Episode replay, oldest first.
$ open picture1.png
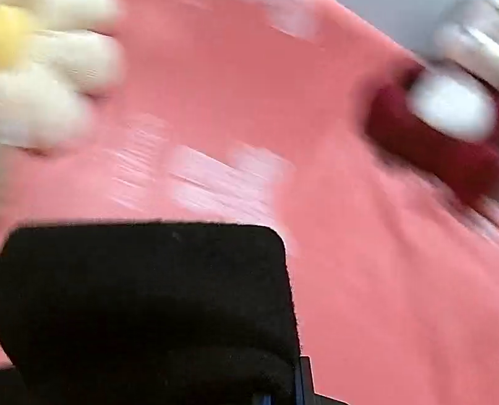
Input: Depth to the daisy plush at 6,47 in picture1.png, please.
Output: 0.569 m
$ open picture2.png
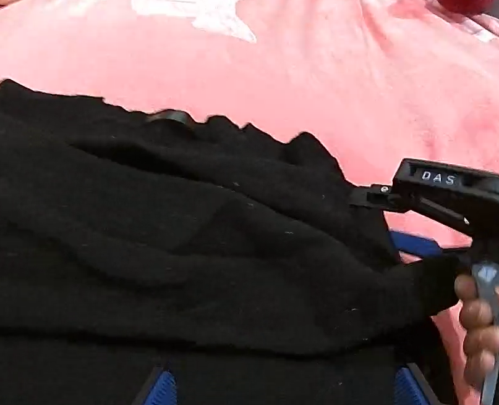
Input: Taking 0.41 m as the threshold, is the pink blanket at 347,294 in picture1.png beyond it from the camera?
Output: Yes
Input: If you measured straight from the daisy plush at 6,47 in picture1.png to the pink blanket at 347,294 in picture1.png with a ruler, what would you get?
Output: 0.775 m
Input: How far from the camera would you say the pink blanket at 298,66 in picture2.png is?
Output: 0.567 m
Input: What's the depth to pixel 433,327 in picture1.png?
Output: 0.566 m
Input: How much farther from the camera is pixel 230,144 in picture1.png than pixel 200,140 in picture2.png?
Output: 0.510 m
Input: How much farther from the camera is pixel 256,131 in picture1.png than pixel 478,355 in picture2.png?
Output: 0.672 m
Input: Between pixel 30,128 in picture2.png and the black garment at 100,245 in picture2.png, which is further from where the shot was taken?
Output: Pixel 30,128 in picture2.png
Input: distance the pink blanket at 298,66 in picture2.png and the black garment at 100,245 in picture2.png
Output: 0.472 m
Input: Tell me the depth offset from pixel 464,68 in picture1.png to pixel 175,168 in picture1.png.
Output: -0.121 m
